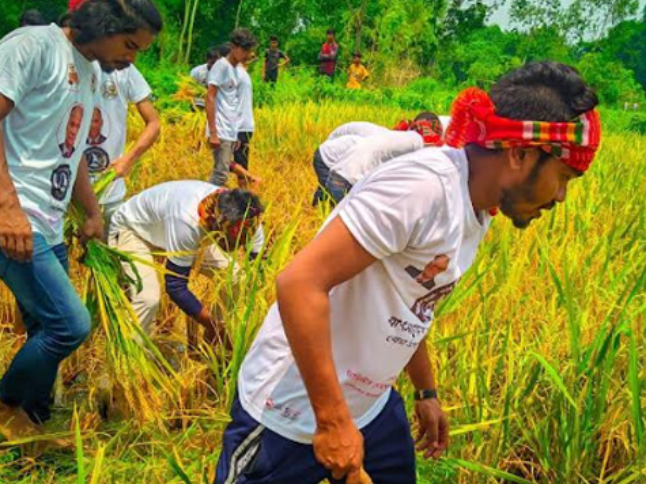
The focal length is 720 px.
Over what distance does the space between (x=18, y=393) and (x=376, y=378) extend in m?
1.35

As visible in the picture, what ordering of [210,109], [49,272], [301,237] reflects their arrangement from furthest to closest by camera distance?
[210,109], [301,237], [49,272]

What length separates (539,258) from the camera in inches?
114

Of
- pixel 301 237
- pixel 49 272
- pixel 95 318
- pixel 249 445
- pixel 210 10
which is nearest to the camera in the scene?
pixel 249 445

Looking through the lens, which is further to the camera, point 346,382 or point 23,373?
point 23,373

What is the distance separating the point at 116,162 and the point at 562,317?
1796mm

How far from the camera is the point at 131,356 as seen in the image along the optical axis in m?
2.25

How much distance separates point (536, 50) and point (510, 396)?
27448 mm

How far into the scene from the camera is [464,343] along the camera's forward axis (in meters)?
2.16

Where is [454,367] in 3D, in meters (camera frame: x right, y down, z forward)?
(0.42, 0.40, 2.25)

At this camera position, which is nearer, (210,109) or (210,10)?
(210,109)

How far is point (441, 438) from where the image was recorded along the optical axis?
1604mm

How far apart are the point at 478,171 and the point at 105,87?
6.90ft

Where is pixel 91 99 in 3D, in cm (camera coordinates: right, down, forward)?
(-69, -43, 219)

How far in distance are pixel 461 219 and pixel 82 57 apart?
4.69 ft

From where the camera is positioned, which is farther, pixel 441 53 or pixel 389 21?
pixel 441 53

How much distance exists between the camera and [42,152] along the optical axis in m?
2.04

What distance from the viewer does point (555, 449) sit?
1.90m

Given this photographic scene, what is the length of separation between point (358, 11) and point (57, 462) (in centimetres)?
1666

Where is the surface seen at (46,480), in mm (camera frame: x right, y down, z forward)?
(-750, 649, 1982)

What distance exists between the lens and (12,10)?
45.3 feet

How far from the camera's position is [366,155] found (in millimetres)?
3750

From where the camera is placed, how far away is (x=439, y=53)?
24.4 metres
